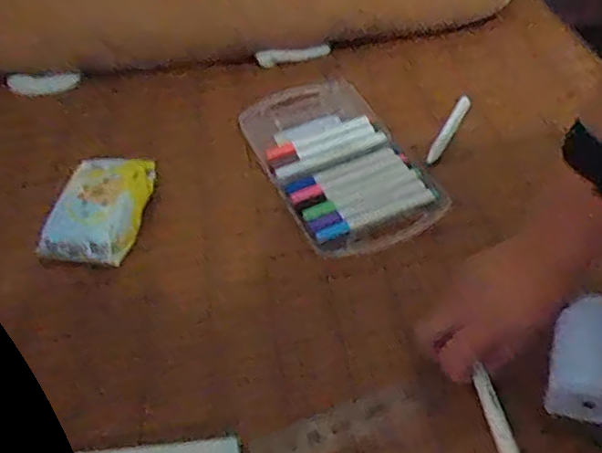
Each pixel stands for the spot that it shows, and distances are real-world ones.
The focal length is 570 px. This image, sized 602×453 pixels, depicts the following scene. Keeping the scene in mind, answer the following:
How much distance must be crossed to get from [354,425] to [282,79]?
1.463 ft

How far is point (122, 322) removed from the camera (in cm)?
49.3

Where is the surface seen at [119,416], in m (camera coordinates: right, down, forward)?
(-0.136, 0.142, 0.426)

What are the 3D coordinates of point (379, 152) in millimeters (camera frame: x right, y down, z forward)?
(85, -79, 608)

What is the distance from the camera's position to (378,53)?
2.417 ft

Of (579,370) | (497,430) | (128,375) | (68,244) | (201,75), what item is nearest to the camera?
(579,370)

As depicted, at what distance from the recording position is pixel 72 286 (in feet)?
1.682

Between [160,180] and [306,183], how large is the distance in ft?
0.521

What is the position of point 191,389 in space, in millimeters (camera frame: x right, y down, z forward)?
(-87, 128, 447)

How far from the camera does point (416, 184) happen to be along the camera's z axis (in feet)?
1.860

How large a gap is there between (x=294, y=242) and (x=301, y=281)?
0.155ft

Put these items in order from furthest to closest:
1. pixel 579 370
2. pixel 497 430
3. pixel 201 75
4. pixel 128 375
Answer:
pixel 201 75 > pixel 128 375 > pixel 497 430 > pixel 579 370

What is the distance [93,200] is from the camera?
55.3 centimetres

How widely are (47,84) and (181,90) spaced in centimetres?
21.9

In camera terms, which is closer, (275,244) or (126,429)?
(126,429)

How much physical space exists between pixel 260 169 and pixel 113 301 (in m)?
0.202

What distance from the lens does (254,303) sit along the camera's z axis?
0.492 meters

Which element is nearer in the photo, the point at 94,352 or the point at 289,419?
the point at 289,419

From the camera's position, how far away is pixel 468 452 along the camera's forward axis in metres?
0.398

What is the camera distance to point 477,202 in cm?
53.4

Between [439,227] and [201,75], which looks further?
[201,75]

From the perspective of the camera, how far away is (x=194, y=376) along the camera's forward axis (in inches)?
17.93

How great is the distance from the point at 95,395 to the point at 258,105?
0.370 meters
